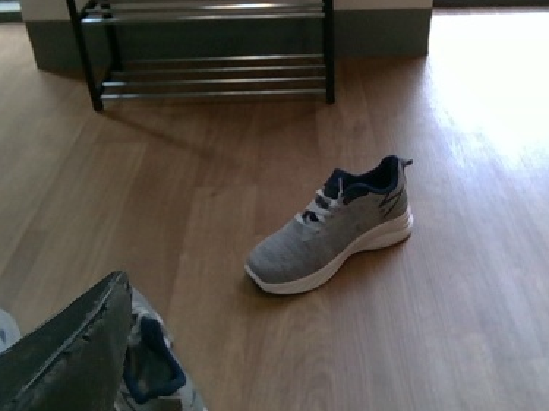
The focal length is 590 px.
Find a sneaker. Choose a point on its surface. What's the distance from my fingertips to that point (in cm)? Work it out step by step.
Where the fingertips would meet: pixel (372, 293), depth ≈ 10.0 cm
Sneaker: pixel (360, 212), depth ≈ 79.4 cm
Forward = object depth - fingertip depth = 79.4 - 10.0 = 69.4 cm
Right of the fingertips ≈ 3.8 cm
Down from the fingertips ≈ 4.6 cm
Distance = sqrt(forward^2 + right^2 + down^2) = sqrt(69.4^2 + 3.8^2 + 4.6^2) = 69.7 cm
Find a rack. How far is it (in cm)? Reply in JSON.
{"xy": [107, 8], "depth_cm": 126.0}
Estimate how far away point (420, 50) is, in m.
1.413
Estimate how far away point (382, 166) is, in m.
0.823
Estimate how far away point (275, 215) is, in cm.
90.9
